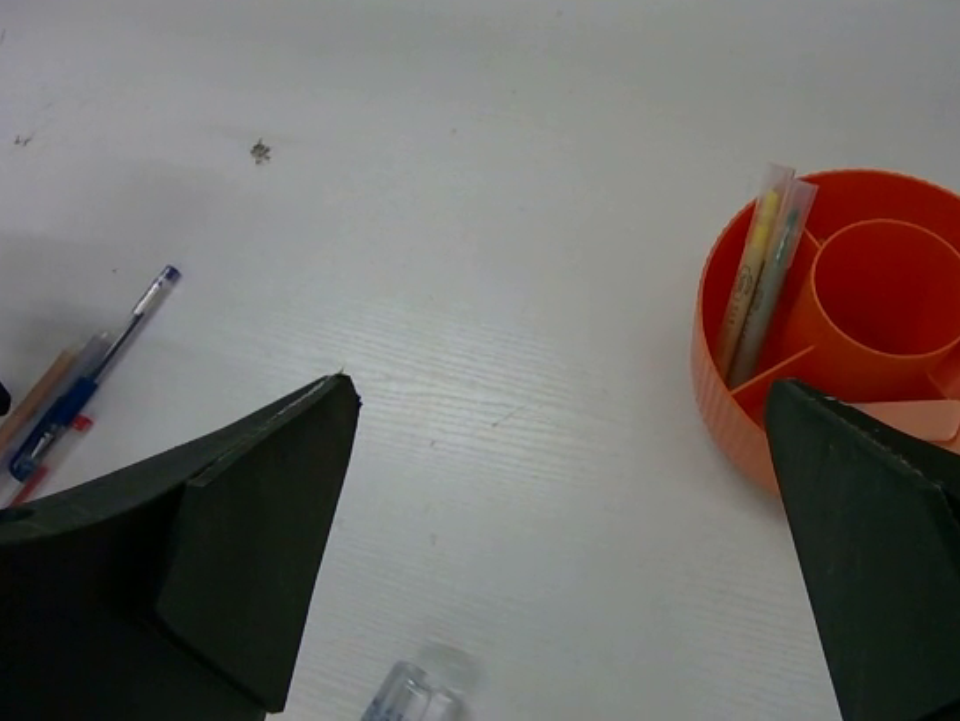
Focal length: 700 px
### What's the approach distance from the fingertips to the yellow marker at (770, 201)?
1. 15.4 cm 2. 152.0 cm 3. 33.0 cm 4. 70.8 cm
1

### Tell the distance of the fingers tips to the blue pen at (66, 408).
1. 104.6 cm 2. 63.7 cm 3. 38.8 cm
3

### How far to the left or right of where the gripper is pointing is the yellow marker at (770, 201)?
1. 9.5 cm right 2. 9.5 cm left
1

